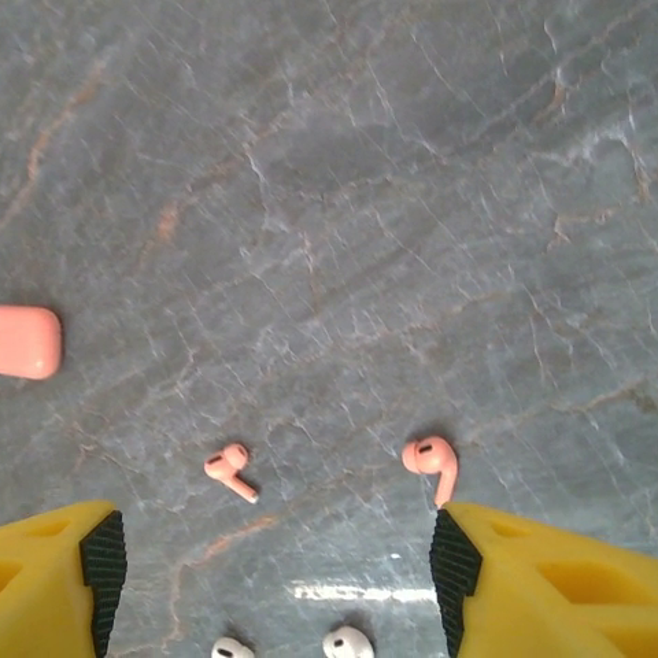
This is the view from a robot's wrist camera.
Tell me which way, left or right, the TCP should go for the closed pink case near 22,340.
Confirmed: left.
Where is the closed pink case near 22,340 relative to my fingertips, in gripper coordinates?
The gripper should go 0.154 m left, 0.078 m down and 0.219 m forward.
